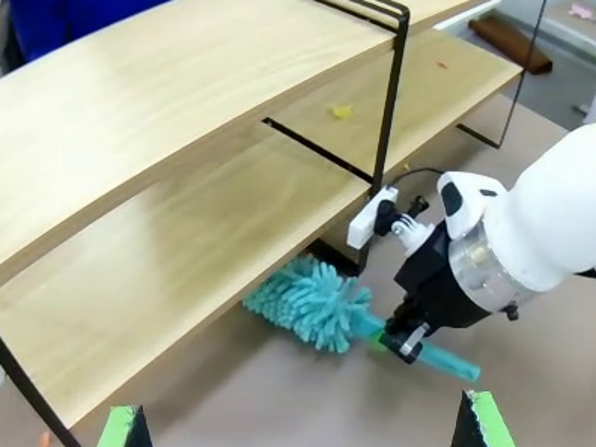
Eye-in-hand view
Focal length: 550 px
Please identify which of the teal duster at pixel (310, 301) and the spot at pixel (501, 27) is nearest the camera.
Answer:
I'd say the teal duster at pixel (310, 301).
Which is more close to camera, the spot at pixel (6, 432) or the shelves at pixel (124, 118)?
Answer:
That's the shelves at pixel (124, 118).
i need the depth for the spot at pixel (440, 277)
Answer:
I'd say 45.6 centimeters.
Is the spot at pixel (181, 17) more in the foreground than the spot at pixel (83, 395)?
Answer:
No.
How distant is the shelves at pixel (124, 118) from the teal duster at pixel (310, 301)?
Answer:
About 30.7 centimeters, straight-line.
